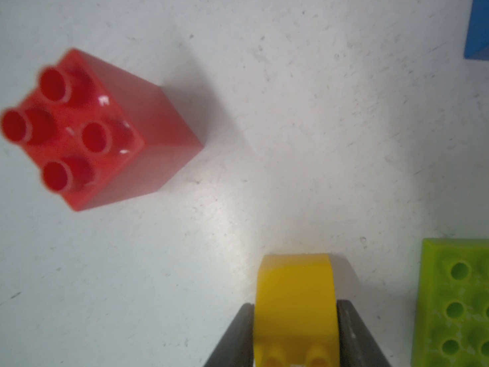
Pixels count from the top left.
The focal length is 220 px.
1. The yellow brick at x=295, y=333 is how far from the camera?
approximately 0.078m
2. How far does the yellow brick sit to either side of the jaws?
right by 0.004m
